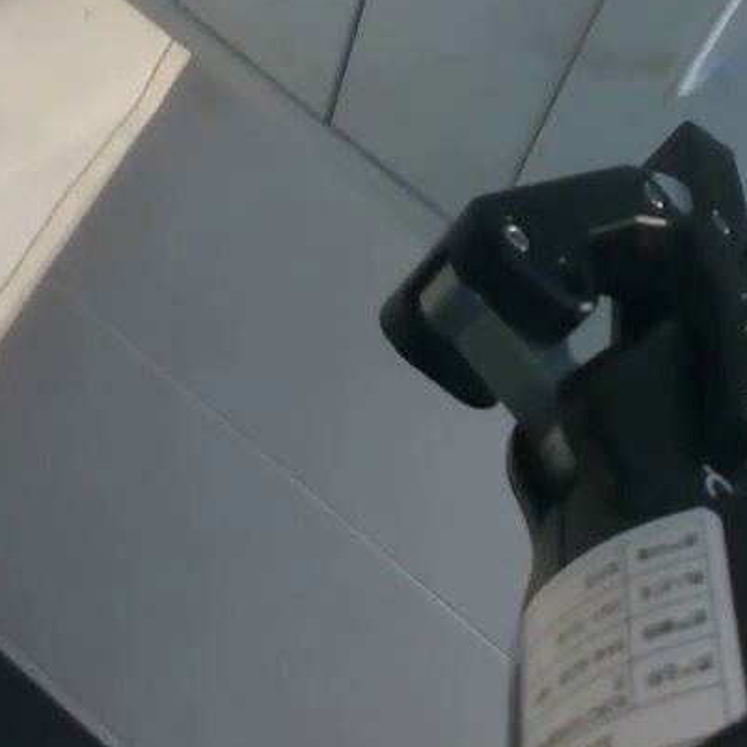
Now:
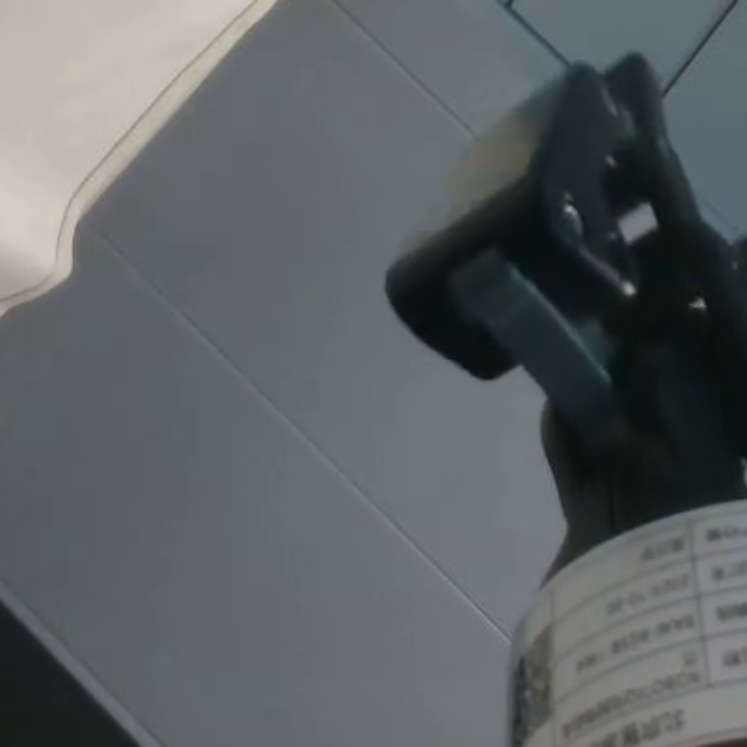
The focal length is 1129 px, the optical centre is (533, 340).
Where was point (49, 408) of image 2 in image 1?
[60, 488]
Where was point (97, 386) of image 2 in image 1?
[103, 461]
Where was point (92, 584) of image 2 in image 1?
[125, 656]
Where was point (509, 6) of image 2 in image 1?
[328, 122]
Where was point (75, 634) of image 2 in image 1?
[115, 707]
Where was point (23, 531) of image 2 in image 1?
[52, 612]
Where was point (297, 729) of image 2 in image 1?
out of view
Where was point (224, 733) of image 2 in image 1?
out of view
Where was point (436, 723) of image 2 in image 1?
out of view
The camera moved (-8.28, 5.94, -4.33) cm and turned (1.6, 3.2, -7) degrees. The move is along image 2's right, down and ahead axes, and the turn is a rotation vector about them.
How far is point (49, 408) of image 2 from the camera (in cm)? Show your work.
Same point in image 1: (60, 488)
Lens distortion: small
Without the rotation = (60, 488) rotated by (-1.6, -3.2, 7) degrees = (-35, 460)
Parallax in x = -35 - 49 = -84 px
Pixels from centre = -35 - 533 = -568 px
Depth = (focal length * move right - pixels from centre * move ahead) / parallax = (1129 * (-8.28) - (-568) * (-4.33)) / (-84) = (-9348.12 - 2459.44) / (-84) = -11807.56 / (-84) = 140.6 cm
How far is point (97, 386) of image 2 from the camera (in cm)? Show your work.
Same point in image 1: (103, 461)
Lens distortion: small
Without the rotation = (103, 461) rotated by (-1.6, -3.2, 7) degrees = (14, 437)
Parallax in x = 14 - 97 = -83 px
Pixels from centre = 14 - 533 = -519 px
Depth = (focal length * move right - pixels from centre * move ahead) / parallax = (1129 * (-8.28) - (-519) * (-4.33)) / (-83) = (-9348.12 - 2247.27) / (-83) = -11595.39 / (-83) = 139.7 cm
